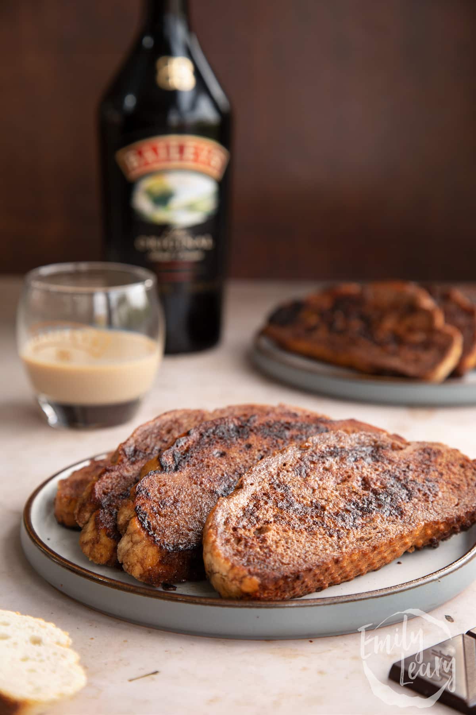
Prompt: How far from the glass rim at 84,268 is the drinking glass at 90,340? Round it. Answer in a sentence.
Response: The vector from the drinking glass at 90,340 to the glass rim at 84,268 has a length of 2 inches.

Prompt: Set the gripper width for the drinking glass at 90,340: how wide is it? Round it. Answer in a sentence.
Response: The real-world width of the drinking glass at 90,340 is close to 3 inches.

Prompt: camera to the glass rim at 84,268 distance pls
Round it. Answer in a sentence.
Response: The glass rim at 84,268 has a depth from the camera of 29 inches.

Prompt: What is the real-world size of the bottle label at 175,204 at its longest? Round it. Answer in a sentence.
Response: From one end to the other, the bottle label at 175,204 is roughly 4 inches.

